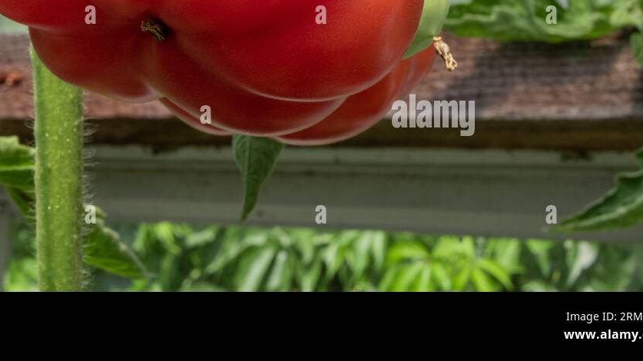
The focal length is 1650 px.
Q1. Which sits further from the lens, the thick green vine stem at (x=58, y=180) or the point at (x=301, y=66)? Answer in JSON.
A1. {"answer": "thick green vine stem at (x=58, y=180)"}

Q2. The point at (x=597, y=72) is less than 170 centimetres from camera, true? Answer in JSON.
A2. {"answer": true}

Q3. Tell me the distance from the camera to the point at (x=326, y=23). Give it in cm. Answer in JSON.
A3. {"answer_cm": 38.6}

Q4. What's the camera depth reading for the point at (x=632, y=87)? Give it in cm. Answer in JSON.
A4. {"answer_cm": 69.7}

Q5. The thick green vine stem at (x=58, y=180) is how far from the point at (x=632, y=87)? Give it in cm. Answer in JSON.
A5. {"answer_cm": 31.5}

